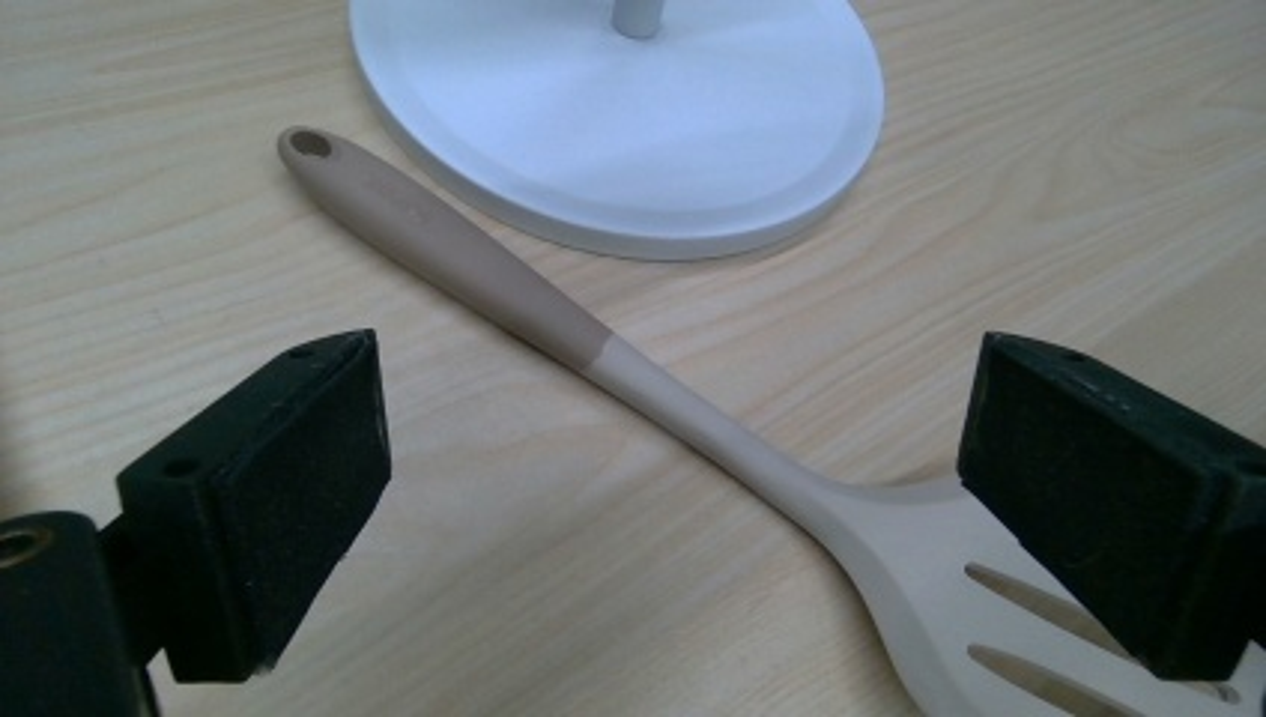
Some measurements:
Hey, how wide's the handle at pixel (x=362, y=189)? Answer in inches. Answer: 0.8 inches.
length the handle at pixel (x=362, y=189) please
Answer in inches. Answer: 4.5 inches.
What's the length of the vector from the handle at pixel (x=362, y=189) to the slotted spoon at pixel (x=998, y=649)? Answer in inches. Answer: 8.2 inches.
